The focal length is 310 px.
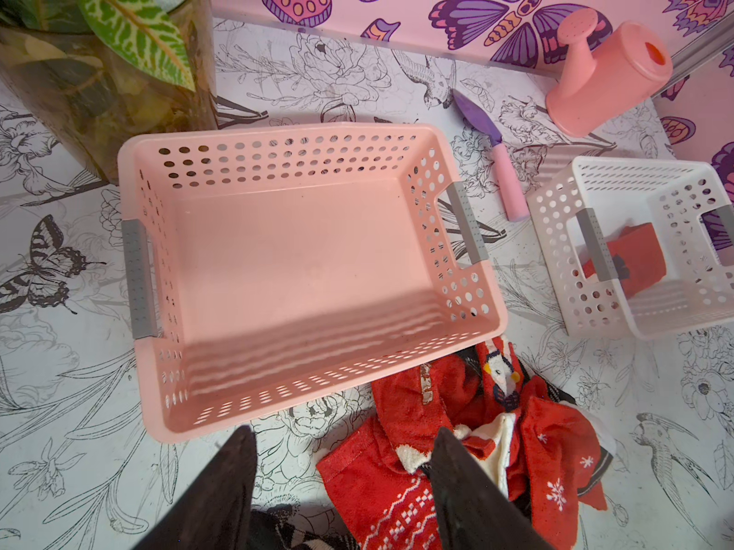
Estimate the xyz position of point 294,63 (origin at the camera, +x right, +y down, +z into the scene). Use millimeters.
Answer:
(-95, -256, 389)

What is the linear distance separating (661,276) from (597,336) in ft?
0.663

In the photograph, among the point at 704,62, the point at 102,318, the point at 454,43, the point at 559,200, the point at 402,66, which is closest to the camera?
the point at 102,318

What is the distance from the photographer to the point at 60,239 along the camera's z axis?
0.839ft

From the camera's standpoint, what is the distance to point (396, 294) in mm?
348

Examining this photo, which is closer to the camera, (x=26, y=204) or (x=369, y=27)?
(x=26, y=204)

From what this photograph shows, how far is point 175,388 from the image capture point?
0.218m

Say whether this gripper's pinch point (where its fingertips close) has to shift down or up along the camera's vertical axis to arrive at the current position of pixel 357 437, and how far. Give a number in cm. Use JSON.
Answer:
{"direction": "down", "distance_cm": 8.9}

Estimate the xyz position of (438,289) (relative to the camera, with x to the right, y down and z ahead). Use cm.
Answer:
(7.9, 1.5, 35.7)

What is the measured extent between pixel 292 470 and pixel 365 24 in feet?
1.792

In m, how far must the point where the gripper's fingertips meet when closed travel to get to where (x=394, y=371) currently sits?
0.151

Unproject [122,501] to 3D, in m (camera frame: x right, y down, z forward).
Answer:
(-0.190, 0.165, 0.229)

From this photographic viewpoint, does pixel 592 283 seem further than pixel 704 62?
No

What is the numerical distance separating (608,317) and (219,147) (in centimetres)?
44.0

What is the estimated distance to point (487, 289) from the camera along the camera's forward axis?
11.72 inches

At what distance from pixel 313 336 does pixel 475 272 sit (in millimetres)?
170

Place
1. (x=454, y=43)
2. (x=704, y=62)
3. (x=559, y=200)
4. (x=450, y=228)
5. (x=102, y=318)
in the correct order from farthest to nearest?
(x=704, y=62), (x=454, y=43), (x=559, y=200), (x=450, y=228), (x=102, y=318)

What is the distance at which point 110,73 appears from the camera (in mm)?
174

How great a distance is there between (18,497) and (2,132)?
294mm

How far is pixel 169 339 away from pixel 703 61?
0.968 m

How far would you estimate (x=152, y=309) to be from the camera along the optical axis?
20.3 cm

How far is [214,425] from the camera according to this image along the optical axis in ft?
0.635

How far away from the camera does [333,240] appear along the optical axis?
33.8cm

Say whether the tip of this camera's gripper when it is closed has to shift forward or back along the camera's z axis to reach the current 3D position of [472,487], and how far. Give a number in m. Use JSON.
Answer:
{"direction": "back", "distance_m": 0.025}

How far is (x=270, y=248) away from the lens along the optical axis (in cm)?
31.3

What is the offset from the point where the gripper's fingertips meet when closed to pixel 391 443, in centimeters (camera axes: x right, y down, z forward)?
(2.7, 9.1, 18.2)

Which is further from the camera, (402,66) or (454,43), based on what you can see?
(454,43)
